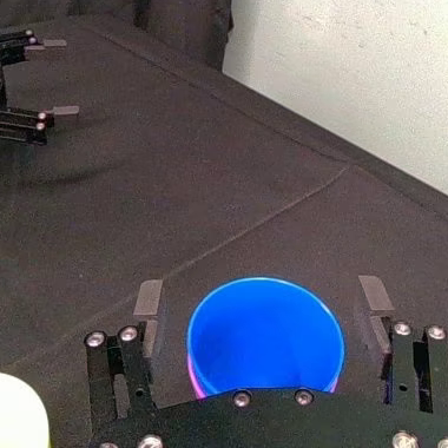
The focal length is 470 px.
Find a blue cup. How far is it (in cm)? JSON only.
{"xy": [264, 336], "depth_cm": 22.8}
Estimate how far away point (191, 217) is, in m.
0.388
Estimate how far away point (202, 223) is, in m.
0.383
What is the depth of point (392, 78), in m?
0.732
